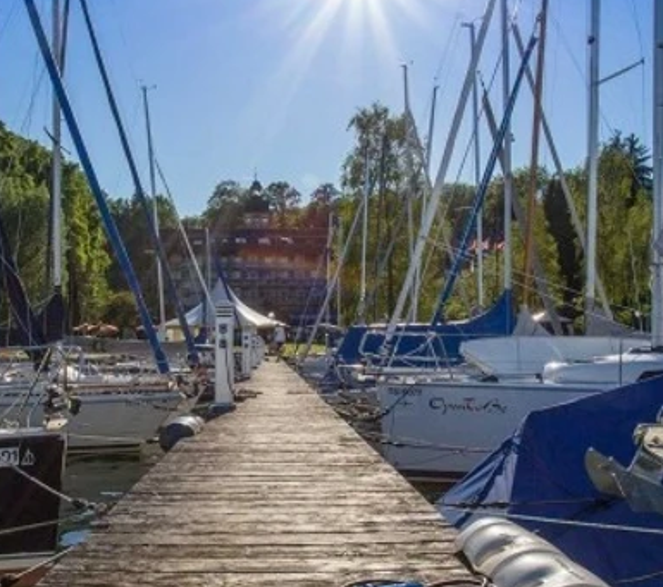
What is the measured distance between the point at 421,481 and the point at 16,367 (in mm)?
7012

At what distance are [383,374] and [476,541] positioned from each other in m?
12.1

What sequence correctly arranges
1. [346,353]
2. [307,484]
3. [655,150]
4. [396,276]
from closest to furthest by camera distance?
1. [307,484]
2. [655,150]
3. [346,353]
4. [396,276]

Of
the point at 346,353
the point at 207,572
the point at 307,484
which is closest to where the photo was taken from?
the point at 207,572

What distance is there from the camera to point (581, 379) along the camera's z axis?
46.9 ft

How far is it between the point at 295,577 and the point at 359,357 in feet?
73.0

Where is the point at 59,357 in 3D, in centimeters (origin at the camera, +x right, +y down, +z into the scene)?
(-342, 80, 1304)

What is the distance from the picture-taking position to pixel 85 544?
229 inches

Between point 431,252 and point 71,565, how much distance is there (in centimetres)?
3178

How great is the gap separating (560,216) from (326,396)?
45343 mm

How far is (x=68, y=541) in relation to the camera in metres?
11.8

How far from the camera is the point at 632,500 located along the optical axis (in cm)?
614

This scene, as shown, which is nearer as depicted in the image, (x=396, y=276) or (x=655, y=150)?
(x=655, y=150)

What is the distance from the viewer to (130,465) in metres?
18.0

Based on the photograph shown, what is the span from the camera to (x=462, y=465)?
52.0 feet

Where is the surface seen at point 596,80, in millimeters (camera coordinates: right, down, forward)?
(4892, -3932, 19969)

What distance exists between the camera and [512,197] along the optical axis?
84.3ft

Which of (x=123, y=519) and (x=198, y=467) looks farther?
(x=198, y=467)

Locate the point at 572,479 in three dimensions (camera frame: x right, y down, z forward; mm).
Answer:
(1815, 1406, 7963)

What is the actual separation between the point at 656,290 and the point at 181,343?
21.6 m

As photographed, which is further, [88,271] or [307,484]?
[88,271]

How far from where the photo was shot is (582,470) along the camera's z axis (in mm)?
7974

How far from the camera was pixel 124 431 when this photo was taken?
18.5m
